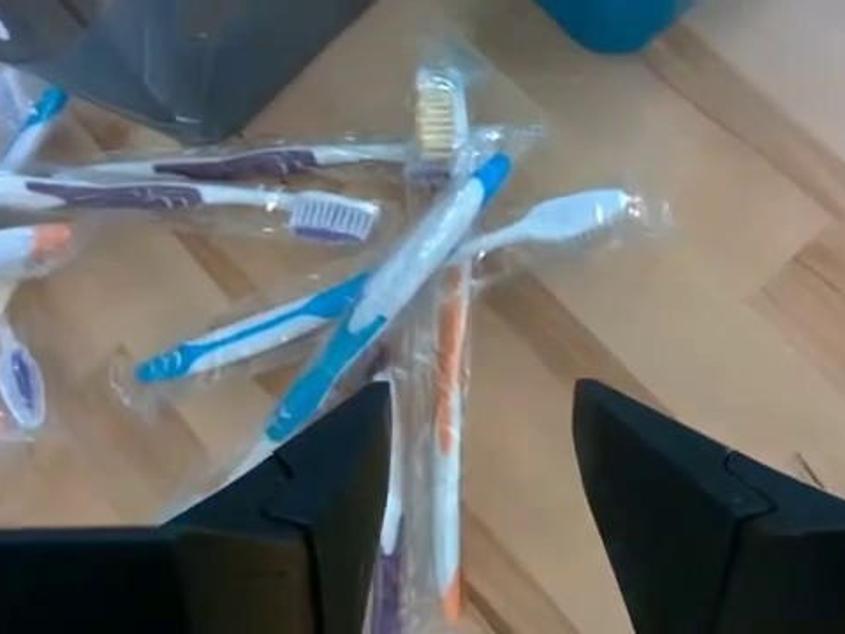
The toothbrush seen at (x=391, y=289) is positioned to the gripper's left.
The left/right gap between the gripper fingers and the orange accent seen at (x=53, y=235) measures 14.7 centimetres to the left.
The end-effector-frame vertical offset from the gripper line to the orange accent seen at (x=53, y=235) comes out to 1.1 centimetres up.
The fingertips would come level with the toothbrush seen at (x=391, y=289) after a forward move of 8.1 centimetres.
